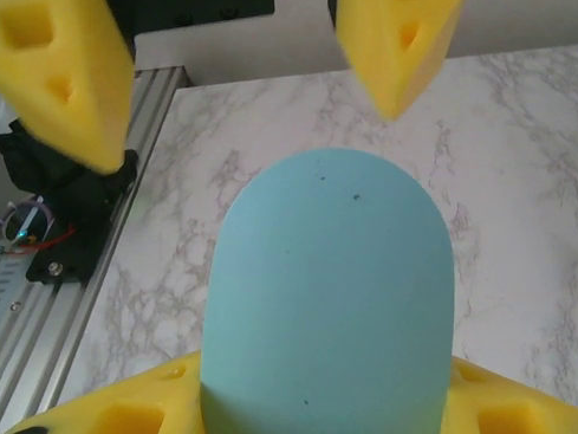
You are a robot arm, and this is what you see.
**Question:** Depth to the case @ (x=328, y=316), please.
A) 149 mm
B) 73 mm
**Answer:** B) 73 mm

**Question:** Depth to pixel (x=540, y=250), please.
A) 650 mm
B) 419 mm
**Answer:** B) 419 mm

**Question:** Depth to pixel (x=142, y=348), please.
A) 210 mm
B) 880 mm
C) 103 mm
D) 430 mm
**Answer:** D) 430 mm

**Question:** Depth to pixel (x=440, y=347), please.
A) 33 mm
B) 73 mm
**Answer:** B) 73 mm

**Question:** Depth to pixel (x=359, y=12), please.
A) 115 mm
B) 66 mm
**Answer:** A) 115 mm

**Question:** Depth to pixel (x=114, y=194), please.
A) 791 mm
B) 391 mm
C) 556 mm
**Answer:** C) 556 mm

